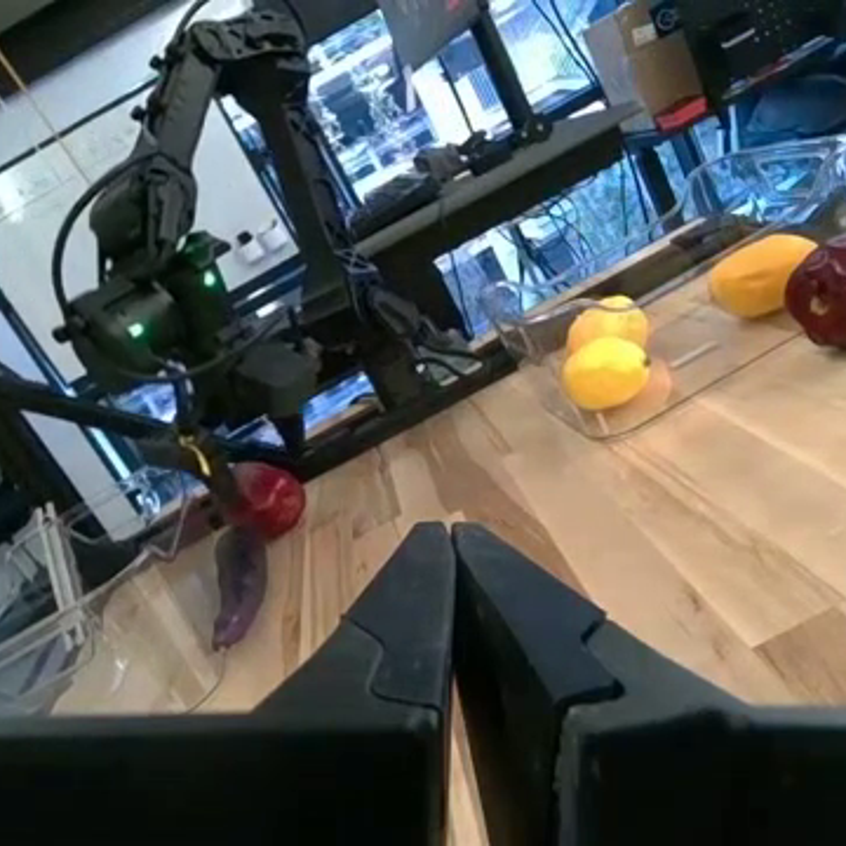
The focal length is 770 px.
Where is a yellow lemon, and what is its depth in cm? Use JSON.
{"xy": [605, 372], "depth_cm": 53.8}
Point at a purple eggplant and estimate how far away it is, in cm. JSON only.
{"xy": [240, 544], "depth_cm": 64.6}
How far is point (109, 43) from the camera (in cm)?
317.2
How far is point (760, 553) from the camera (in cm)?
36.1
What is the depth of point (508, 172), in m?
1.05
